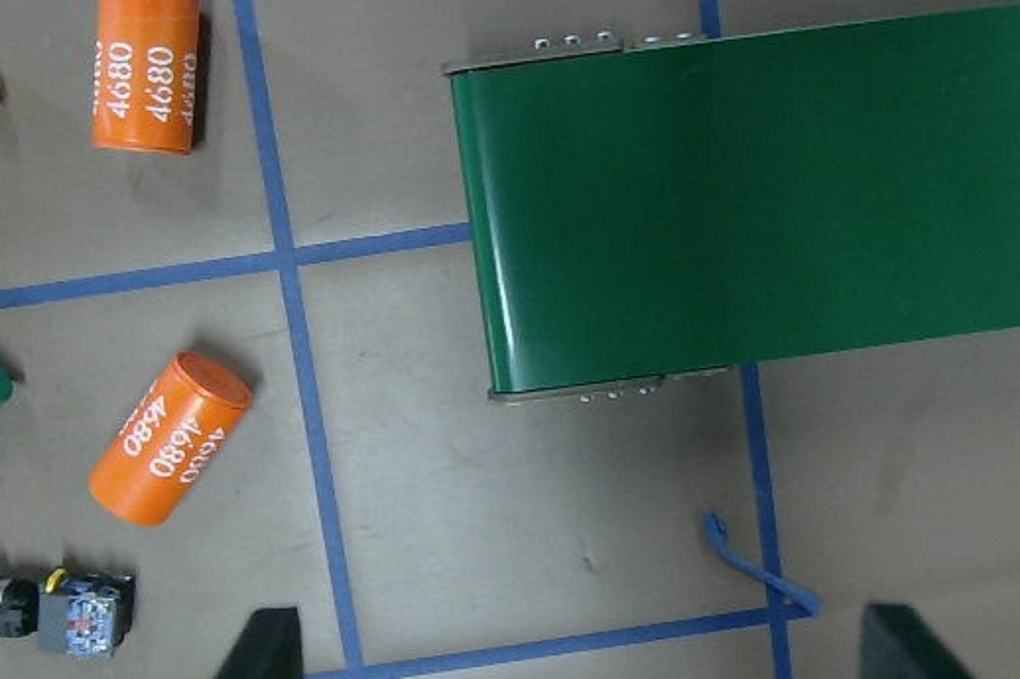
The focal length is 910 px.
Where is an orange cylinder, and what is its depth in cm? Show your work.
Location: (176, 432)
Endpoints: (115, 513), (222, 367)
Size in pixels = sqrt((222 - 115)^2 + (513 - 367)^2) = 181 px
Physical size ≈ 8.8 cm
Depth = focal length * physical size / size in pixels = 910 * 8.8 / 181 = 44.2 cm
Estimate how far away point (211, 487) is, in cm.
49.9
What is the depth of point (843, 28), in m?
0.408
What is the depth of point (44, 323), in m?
0.487
